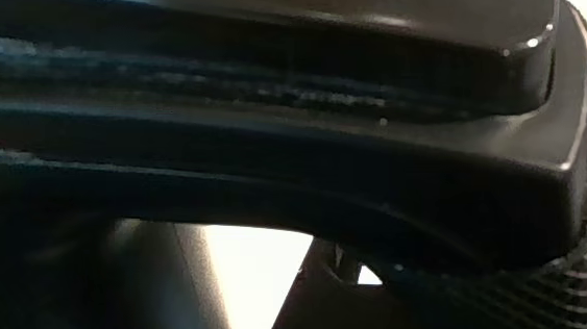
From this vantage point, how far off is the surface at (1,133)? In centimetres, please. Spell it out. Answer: Six centimetres
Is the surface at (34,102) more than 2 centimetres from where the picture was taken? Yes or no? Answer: Yes
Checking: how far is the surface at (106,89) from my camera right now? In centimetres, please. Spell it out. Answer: Six centimetres
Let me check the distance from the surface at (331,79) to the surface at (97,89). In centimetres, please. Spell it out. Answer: Two centimetres
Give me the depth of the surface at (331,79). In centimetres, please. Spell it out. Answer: Five centimetres
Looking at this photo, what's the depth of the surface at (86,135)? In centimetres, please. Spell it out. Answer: Six centimetres
